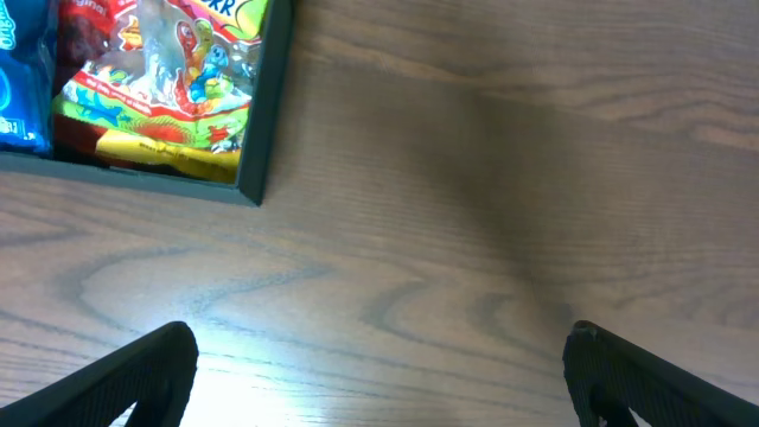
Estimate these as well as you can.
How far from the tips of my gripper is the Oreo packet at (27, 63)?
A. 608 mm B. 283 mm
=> B. 283 mm
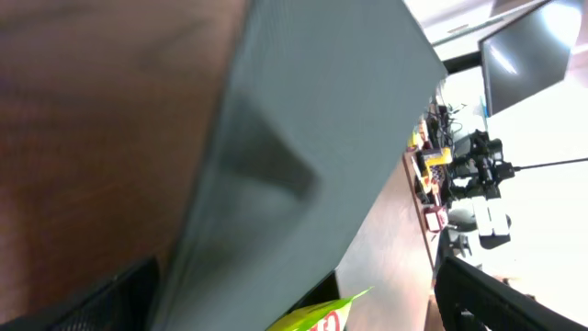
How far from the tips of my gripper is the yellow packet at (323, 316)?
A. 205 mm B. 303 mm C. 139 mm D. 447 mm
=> C. 139 mm
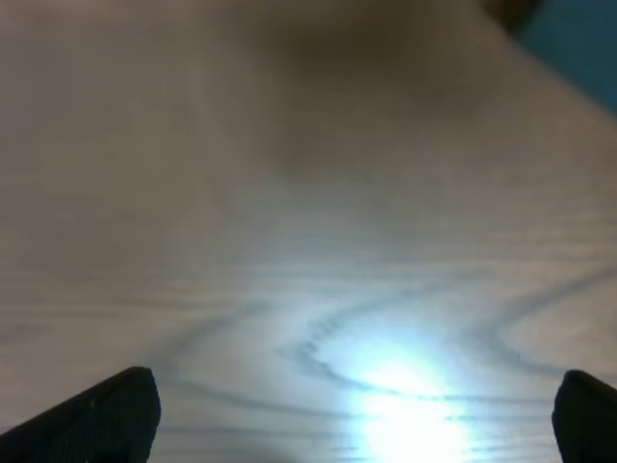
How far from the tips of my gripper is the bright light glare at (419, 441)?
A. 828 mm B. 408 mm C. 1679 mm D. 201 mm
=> D. 201 mm
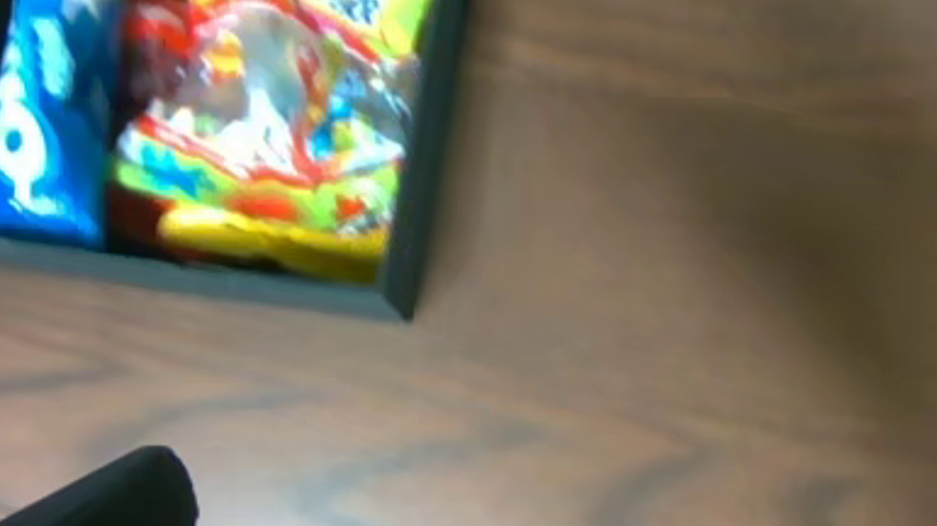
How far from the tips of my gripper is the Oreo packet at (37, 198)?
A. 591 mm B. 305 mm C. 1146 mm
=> B. 305 mm
